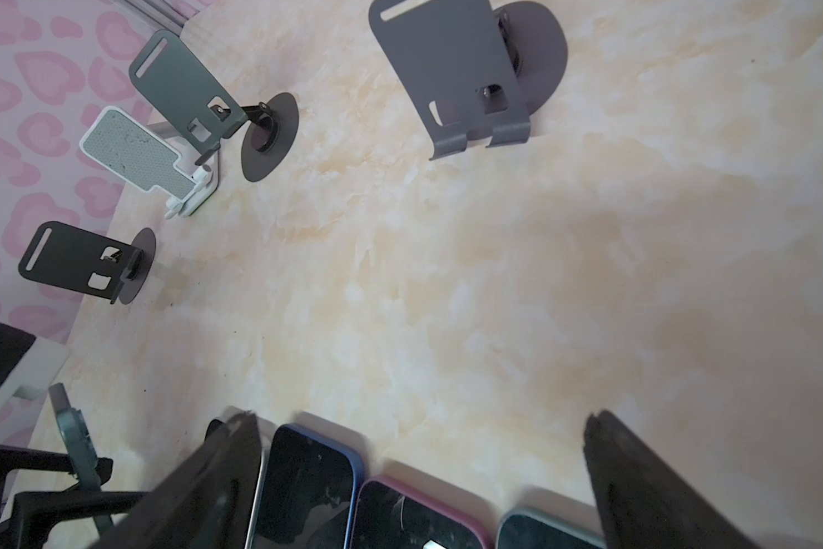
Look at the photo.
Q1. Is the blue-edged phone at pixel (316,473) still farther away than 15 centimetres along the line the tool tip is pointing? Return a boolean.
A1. false

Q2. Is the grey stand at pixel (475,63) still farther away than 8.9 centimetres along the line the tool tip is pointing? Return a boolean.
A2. true

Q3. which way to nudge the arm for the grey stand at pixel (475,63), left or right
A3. right

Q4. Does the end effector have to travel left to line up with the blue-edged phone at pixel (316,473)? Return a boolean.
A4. true

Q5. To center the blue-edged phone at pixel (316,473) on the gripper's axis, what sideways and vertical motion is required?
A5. left: 5.3 centimetres / down: 11.9 centimetres

